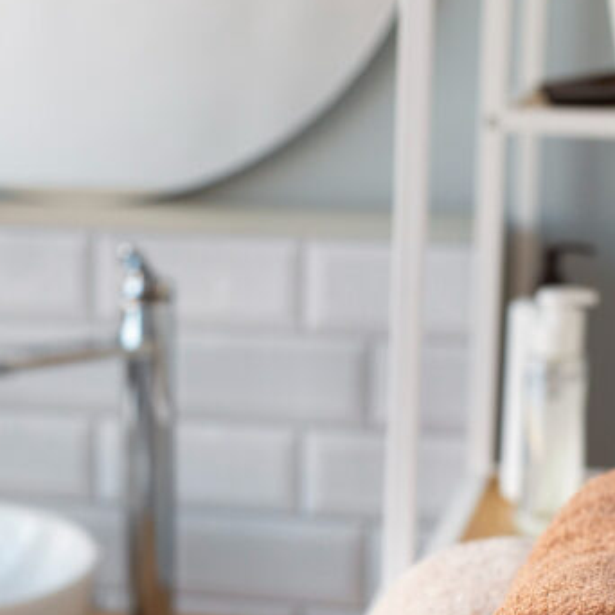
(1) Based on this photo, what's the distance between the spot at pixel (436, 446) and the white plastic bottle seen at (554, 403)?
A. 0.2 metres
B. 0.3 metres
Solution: B
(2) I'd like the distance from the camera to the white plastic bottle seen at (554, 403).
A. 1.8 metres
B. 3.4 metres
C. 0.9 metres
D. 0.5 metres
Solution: A
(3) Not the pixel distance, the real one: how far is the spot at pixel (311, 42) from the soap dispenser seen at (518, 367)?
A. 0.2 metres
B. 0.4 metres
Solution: B
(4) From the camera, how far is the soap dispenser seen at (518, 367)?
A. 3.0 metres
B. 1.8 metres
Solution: B
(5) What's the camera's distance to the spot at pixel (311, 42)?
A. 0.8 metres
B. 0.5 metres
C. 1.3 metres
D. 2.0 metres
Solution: D
